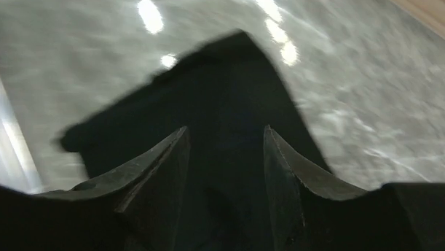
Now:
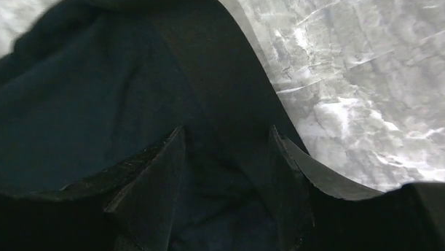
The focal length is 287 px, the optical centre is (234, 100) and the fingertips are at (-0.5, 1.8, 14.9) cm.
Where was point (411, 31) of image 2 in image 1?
[371, 71]
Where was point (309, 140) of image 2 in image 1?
[317, 138]
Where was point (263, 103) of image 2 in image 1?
[286, 114]
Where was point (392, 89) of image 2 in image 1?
[366, 105]
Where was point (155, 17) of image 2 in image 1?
[236, 65]
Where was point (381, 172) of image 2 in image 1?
[366, 160]
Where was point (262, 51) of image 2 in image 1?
[286, 82]
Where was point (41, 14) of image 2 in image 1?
[177, 62]
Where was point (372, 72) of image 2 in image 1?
[352, 94]
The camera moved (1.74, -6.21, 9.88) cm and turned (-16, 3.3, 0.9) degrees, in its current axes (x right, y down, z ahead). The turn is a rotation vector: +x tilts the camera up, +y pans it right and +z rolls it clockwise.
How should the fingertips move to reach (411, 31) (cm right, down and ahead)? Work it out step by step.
In image 1: (371, 71)
Lens distortion: small
Without the rotation = (371, 71) rotated by (16, -3.3, -0.9) degrees = (359, -15)
Shift in x = 359 - 411 = -52 px
Pixels from centre = 359 - 234 = 125 px
Depth = (focal length × move right - pixels from centre × move ahead) / shift = (287 × 1.74 - 125 × 9.88) / (-52) = (499.38 - 1235) / (-52) = -735.62 / (-52) = 14.1 cm
Right of the camera = (x - centre x) × depth / focal length = (411 - 234) × 14.1 / 287 = 8.7 cm
Down from the camera = (y - centre y) × depth / focal length = (31 - 100) × 14.1 / 287 = -3.4 cm
From the fingertips = (right, down, depth) - fingertips = (8.7, -3.4, 14.1) - (-0.5, 1.8, 14.9) = (9.2, -5.2, -0.8) cm
Would the fingertips close on that exact spot? no
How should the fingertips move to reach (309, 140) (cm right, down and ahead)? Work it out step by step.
In image 1: (317, 138)
Lens distortion: small
Without the rotation = (317, 138) rotated by (16, -3.3, -0.9) degrees = (299, 56)
Shift in y = 56 - 140 = -84 px
Pixels from centre = 56 - 100 = -44 px
Depth = (focal length × move down - pixels from centre × move ahead) / shift = (287 × (-6.21) - (-44) × 9.88) / (-84) = (-1782.27 - (-434.72)) / (-84) = -1347.55 / (-84) = 16.0 cm
Right of the camera = (x - centre x) × depth / focal length = (309 - 234) × 16.0 / 287 = 4.2 cm
Down from the camera = (y - centre y) × depth / focal length = (140 - 100) × 16.0 / 287 = 2.2 cm
From the fingertips = (right, down, depth) - fingertips = (4.2, 2.2, 16.0) - (-0.5, 1.8, 14.9) = (4.7, 0.4, 1.1) cm
Would the fingertips close on that exact spot? maybe
